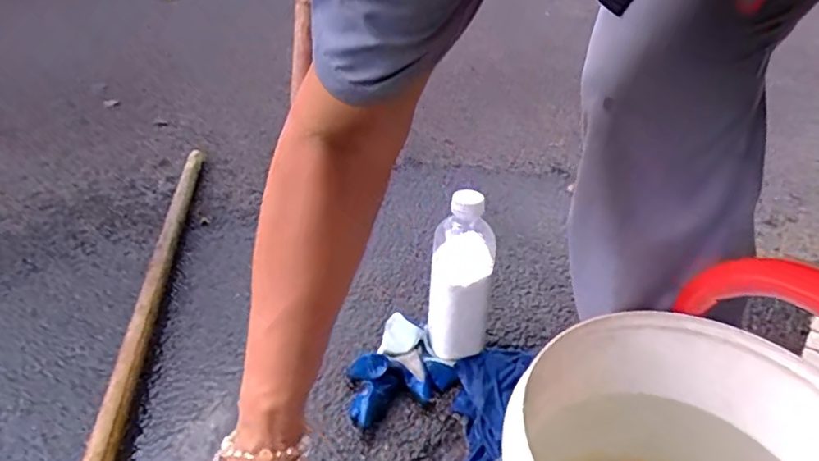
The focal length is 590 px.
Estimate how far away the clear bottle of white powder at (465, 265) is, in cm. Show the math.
Endpoints: (467, 189), (455, 361)
True size ≈ 22.2 cm
Size in pixels = √((467 - 455)² + (361 - 189)²) = 172 px
Distance = focal length · true size / size in pixels = 590 · 22.2 / 172 = 76.2 cm
